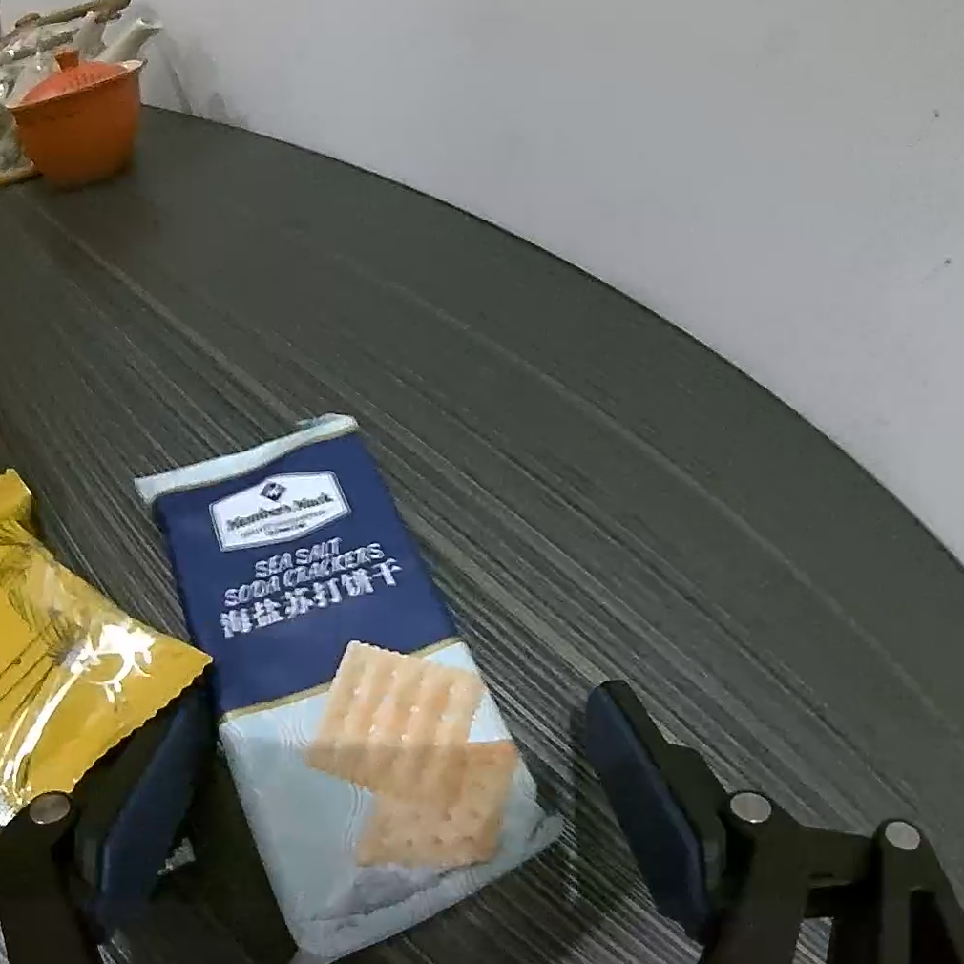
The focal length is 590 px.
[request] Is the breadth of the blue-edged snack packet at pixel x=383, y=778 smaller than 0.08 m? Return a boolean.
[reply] true
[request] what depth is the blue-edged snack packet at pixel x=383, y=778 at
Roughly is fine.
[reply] 10 cm
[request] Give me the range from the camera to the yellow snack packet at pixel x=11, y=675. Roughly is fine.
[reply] 10 cm
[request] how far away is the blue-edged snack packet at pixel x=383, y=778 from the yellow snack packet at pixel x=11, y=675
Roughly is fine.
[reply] 8 cm
